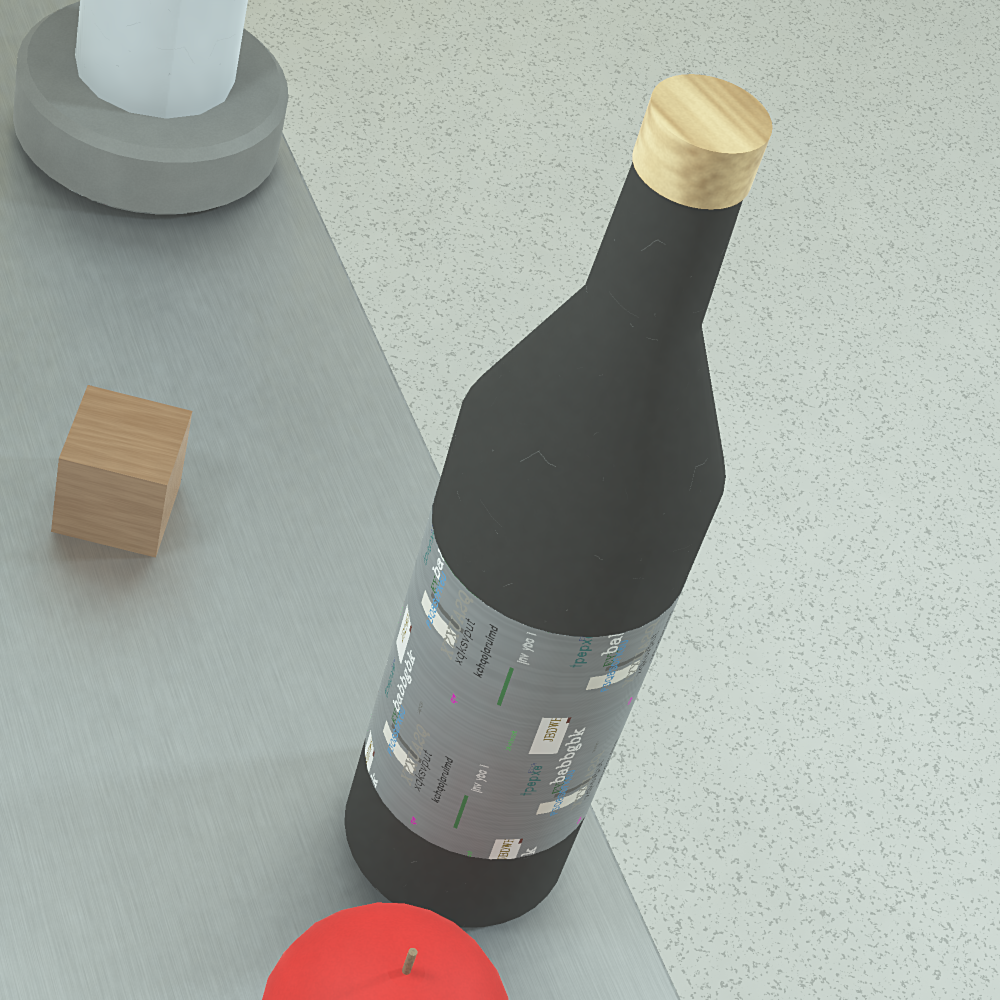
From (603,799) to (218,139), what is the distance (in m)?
0.799

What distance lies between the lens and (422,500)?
0.830m

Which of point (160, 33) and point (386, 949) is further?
point (160, 33)

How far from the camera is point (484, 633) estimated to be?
23.87 inches

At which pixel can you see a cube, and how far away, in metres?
(120, 471), 0.755 metres

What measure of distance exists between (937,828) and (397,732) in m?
1.048

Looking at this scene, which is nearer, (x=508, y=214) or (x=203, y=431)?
(x=203, y=431)

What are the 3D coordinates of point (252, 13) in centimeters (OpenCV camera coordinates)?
(-24.4, -47.9, 214.4)

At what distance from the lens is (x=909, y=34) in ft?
7.819

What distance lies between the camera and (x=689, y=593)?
1739 mm

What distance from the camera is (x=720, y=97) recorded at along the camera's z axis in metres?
0.522

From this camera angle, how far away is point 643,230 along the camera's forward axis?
0.529m

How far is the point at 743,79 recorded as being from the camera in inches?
88.69

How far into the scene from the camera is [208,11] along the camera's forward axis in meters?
0.866

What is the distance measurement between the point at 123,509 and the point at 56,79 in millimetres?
227

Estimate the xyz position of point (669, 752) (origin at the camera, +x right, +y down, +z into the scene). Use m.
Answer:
(0.126, 0.188, 1.623)

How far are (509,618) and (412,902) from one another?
5.67 inches

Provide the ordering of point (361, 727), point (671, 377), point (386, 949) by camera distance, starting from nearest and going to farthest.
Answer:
point (671, 377), point (386, 949), point (361, 727)
